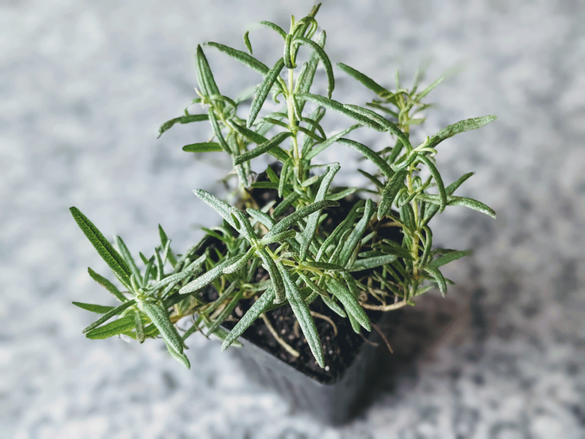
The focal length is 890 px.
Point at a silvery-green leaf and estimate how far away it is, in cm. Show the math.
Position in the image: (303, 316)
Edges: (281, 265), (324, 366)
Size in the image = √((324 − 281)² + (366 − 265)²) = 110 px
True size ≈ 3.0 cm
Distance from the camera = focal length × true size ÷ size in the image = 890 × 3.0 ÷ 110 = 24.3 cm
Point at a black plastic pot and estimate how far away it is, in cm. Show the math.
Position in the image: (315, 389)
Edges: (247, 374), (372, 383)
Size in the image = √((372 − 247)² + (383 − 374)²) = 125 px
True size ≈ 4.6 cm
Distance from the camera = focal length × true size ÷ size in the image = 890 × 4.6 ÷ 125 = 32.8 cm
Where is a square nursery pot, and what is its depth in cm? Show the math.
Position in the image: (303, 371)
Edges: (261, 174), (337, 423)
Size in the image = √((337 − 261)² + (423 − 174)²) = 260 px
True size ≈ 9.2 cm
Distance from the camera = focal length × true size ÷ size in the image = 890 × 9.2 ÷ 260 = 31.5 cm
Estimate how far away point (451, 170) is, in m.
0.400
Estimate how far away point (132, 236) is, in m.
0.401
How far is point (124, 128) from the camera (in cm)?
43.3
